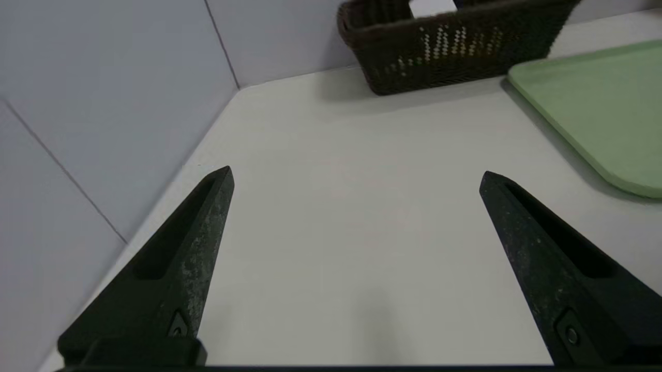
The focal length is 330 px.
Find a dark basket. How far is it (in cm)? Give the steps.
Location: (449, 48)
Opposite edges: (350, 47), (550, 47)
Size in the image = 550 - 350 = 200 px
Physical size ~ 25.3 cm
Distance from the camera = focal length * physical size / size in the image = 330 * 25.3 / 200 = 41.7 cm
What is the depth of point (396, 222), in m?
0.27
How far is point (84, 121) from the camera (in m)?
0.29
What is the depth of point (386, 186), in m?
0.30
